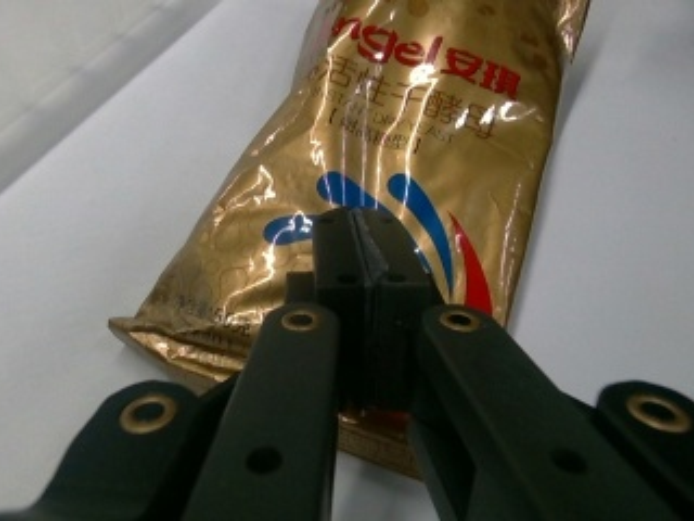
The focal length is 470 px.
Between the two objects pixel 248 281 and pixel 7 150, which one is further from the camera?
pixel 7 150

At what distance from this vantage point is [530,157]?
0.135 meters

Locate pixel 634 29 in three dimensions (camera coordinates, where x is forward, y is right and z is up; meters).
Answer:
(0.199, 0.118, 0.095)

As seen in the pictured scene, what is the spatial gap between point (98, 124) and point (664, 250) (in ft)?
0.637

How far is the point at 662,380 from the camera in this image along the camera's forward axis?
122mm

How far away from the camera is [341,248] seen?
0.307 feet

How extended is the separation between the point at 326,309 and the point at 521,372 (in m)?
0.032

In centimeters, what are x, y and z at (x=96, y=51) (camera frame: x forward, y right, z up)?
(18.9, -10.4, 8.7)

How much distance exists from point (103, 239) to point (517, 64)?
0.136m

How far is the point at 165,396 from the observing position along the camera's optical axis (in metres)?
0.062

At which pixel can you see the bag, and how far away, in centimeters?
[415, 120], 12.9 centimeters

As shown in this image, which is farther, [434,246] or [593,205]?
[593,205]

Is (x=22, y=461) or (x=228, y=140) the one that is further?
(x=228, y=140)

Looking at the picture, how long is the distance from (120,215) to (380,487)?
0.369 feet

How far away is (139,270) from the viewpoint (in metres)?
0.138

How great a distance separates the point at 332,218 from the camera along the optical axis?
0.104m

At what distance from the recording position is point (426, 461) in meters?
0.078

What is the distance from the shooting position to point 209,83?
18.3 cm
